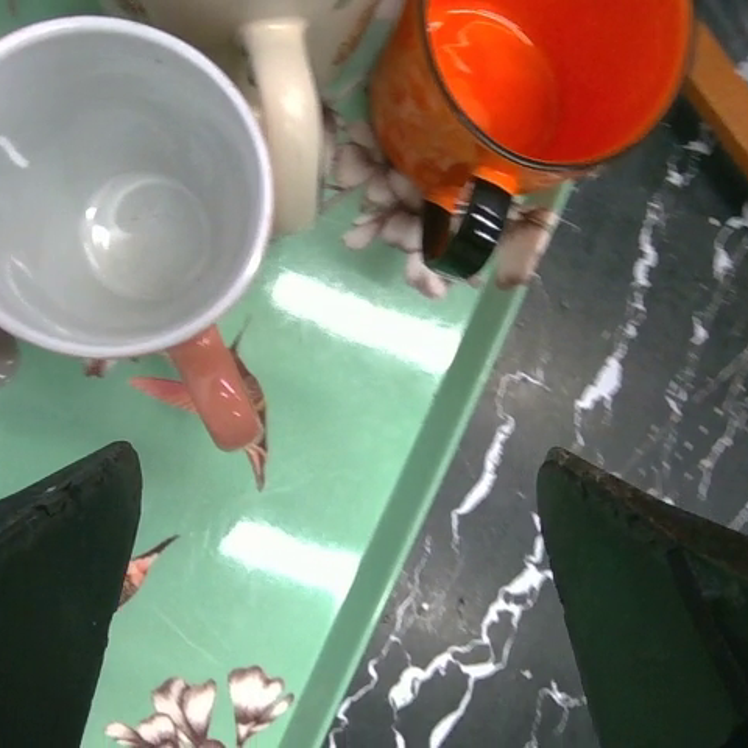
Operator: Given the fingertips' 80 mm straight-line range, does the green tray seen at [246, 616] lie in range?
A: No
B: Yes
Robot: A
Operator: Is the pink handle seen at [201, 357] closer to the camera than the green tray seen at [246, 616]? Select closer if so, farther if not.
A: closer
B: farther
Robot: A
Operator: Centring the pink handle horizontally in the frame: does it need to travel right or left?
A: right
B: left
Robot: A
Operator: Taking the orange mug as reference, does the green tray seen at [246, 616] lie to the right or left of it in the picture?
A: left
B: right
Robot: A
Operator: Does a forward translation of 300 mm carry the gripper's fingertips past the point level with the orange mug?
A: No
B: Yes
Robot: B
